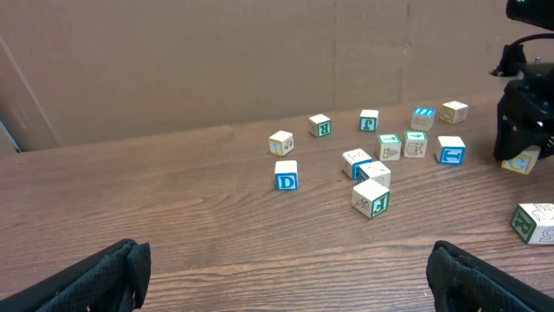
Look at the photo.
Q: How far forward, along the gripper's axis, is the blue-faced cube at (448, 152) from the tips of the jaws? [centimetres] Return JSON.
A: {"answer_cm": 29.5}
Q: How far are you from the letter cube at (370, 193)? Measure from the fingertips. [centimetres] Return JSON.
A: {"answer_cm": 25.7}
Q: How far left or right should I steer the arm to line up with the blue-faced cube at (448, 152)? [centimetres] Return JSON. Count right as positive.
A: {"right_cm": 24.6}
